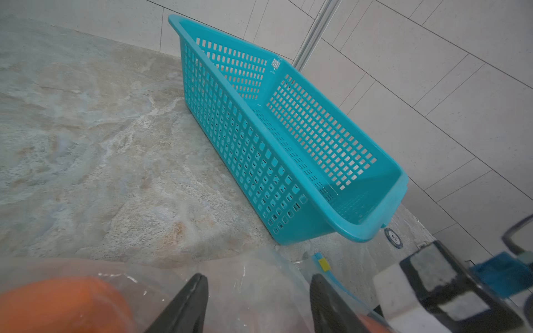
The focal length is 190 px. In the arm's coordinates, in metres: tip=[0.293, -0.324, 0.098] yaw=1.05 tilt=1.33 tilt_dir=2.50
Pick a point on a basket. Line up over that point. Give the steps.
Basket: pixel (245, 161)
Spot straight below the gripper: (210, 320)
Offset right in the image: about 0.001 m
Offset up in the image: about 0.129 m
Image right, in the arm's axes = (cos(yaw), sin(yaw)) = (cos(1.05), sin(1.05)) = (0.498, 0.867)
Image up, in the arm's axes = (-sin(yaw), cos(yaw)) = (-0.867, 0.498)
Move = offset right * image right + offset up * image up = 0.001 * (0.498, 0.867) + 0.129 * (-0.867, 0.498) = (-0.111, 0.065) m
New position = tip + move = (0.293, -0.324) + (-0.111, 0.065) = (0.182, -0.259) m
Length of the move = sqrt((-0.111)^2 + 0.065^2) = 0.129 m
Already lined up (within 0.02 m)? 0.129 >= 0.02, so no
